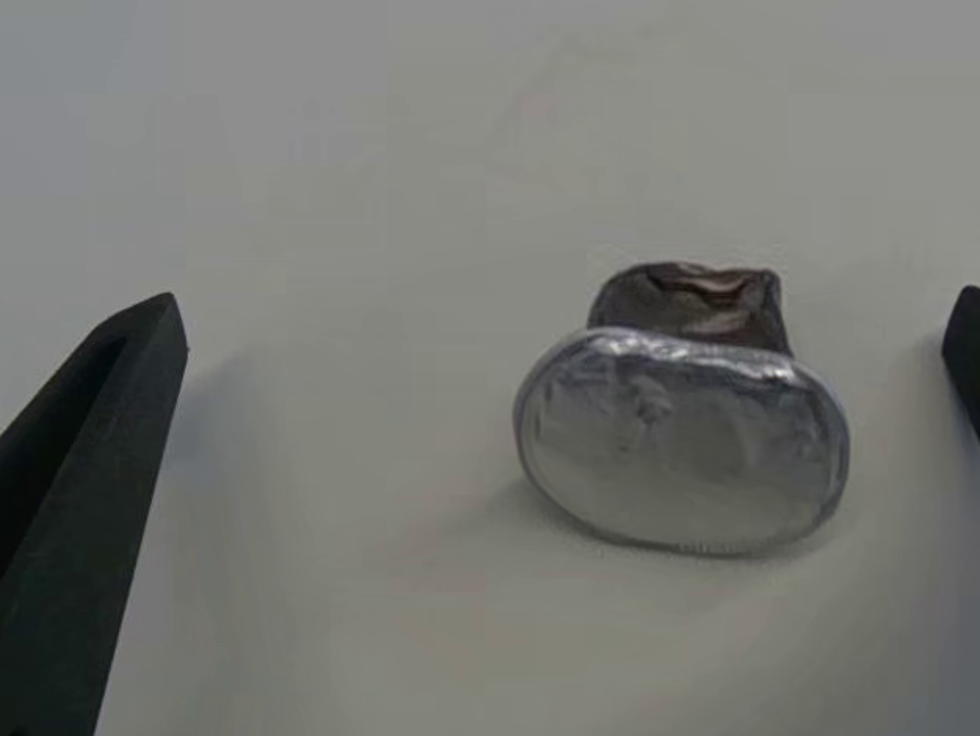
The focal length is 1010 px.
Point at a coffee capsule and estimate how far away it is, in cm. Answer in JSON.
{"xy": [683, 429], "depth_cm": 10.6}
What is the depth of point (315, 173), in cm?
15.0
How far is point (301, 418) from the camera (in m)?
0.14
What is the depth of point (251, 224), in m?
0.15
